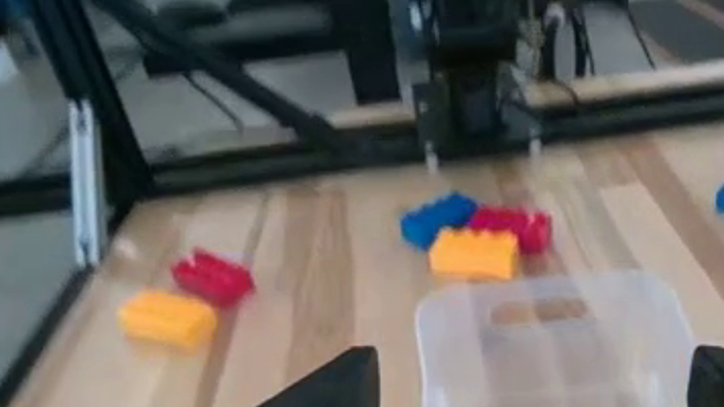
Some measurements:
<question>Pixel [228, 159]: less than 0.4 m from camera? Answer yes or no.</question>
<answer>No</answer>
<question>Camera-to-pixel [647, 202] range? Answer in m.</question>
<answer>~0.551 m</answer>
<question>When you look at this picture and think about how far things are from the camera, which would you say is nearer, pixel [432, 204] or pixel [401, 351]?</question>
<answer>Pixel [401, 351]</answer>
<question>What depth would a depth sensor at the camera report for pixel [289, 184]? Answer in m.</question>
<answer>~0.707 m</answer>
